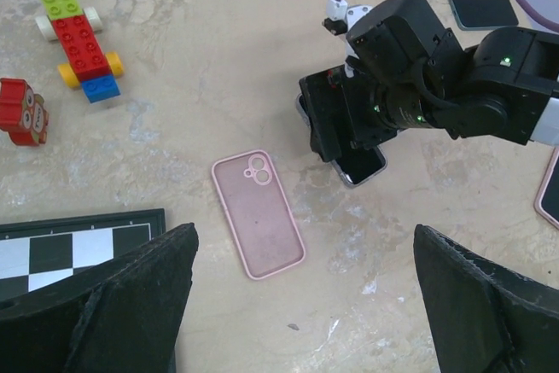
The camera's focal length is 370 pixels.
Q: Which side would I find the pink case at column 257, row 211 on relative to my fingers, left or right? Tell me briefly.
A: Left for the pink case at column 257, row 211.
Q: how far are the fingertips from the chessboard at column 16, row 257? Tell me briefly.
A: 35.2 cm away.
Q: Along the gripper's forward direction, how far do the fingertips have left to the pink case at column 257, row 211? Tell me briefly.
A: 18.5 cm.
